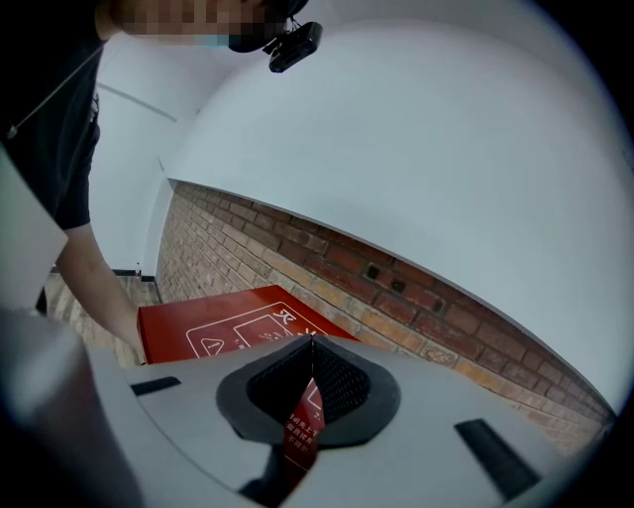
How much more depth does the point at <226, 244> have than the point at <259, 195>?
(1) 138 millimetres
(2) 289 millimetres
Answer: 2
Distance of the point at <193, 190> from the lens?
(1) 734 millimetres
(2) 1029 millimetres
(3) 523 millimetres
Answer: 2
Along the viewing direction, how far away is the point at <231, 218>?
(1) 702 millimetres
(2) 350 millimetres
(3) 1407 millimetres
(4) 2820 millimetres
Answer: 1
Please tell me the depth of the point at <409, 164> as seen from the camera.
(1) 242 millimetres
(2) 479 millimetres
Answer: 1
Estimate the distance between the camera and the point at <222, 233>.
(1) 431 millimetres
(2) 730 millimetres
Answer: 2
